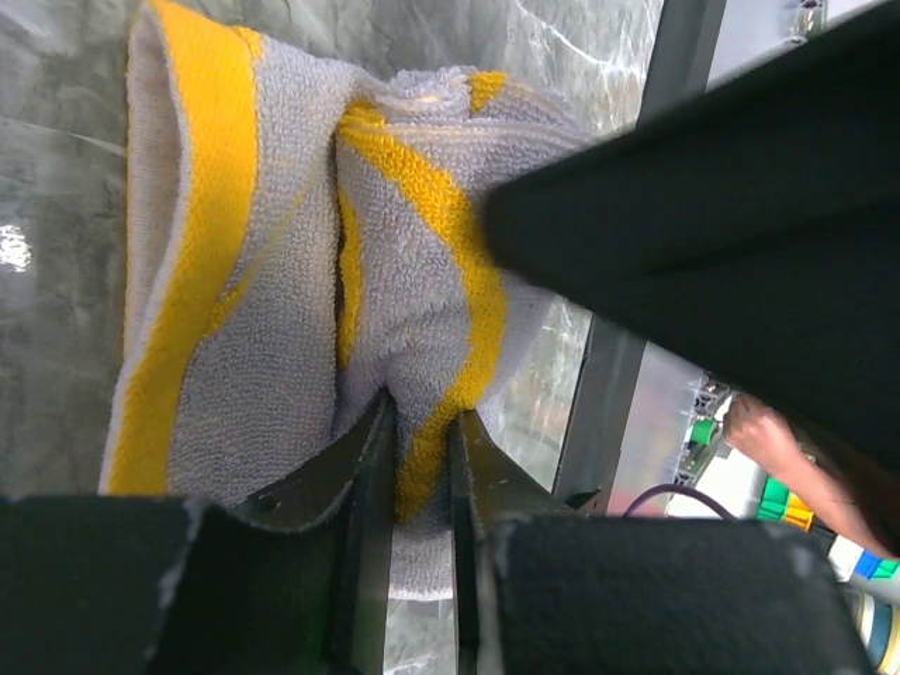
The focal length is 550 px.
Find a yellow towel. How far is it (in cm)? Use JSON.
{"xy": [225, 281], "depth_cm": 9.9}
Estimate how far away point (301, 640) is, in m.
0.060
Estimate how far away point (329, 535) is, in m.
0.062
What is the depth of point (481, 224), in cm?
11.4
